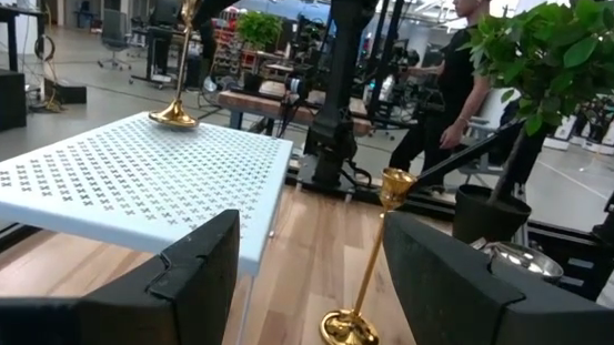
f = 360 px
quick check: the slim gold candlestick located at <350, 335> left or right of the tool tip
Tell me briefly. Pretty sure it's right.
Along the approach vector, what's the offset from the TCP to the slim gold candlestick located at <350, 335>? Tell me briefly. Around 0.206 metres forward.
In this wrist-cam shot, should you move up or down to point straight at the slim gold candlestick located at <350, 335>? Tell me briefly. Looks like down.
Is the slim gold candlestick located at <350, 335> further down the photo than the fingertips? Yes.
